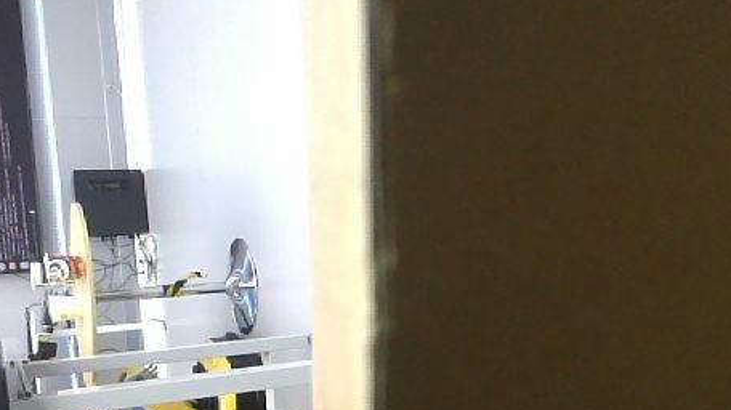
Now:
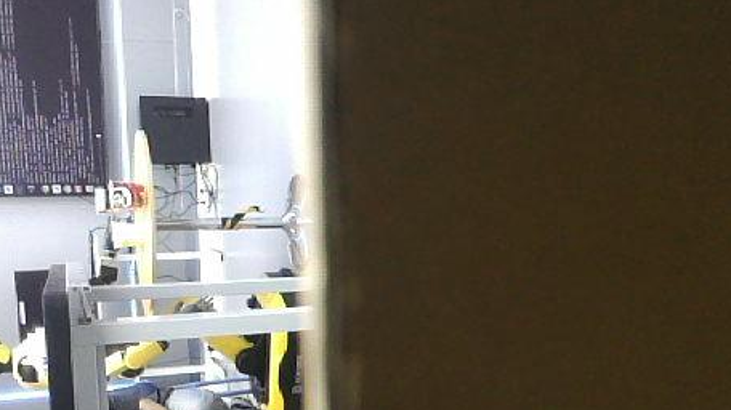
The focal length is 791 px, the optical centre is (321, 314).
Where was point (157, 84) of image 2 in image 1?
[91, 158]
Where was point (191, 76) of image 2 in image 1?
[125, 148]
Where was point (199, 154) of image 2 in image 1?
[137, 225]
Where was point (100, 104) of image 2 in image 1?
[32, 181]
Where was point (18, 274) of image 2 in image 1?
out of view
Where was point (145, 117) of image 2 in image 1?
[80, 191]
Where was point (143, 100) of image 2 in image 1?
[77, 174]
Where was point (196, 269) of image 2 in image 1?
[138, 340]
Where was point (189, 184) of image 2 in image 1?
[128, 255]
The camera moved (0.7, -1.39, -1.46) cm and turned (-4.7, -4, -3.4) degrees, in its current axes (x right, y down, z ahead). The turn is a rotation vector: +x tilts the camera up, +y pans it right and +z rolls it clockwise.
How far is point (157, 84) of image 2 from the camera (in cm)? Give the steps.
In image 1: (91, 158)
Lens distortion: small
Corrected for the turn = (91, 158) rotated by (4.7, 4, 3.4) degrees = (157, 81)
Disparity in y = 81 - 84 = -3 px, too small to triangulate
Depth by eye ≈ 505.6 cm
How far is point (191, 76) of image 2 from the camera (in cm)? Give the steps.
In image 1: (125, 148)
Lens distortion: small
Corrected for the turn = (125, 148) rotated by (4.7, 4, 3.4) degrees = (191, 72)
Disparity in y = 72 - 76 = -4 px, too small to triangulate
Depth by eye ≈ 509.8 cm
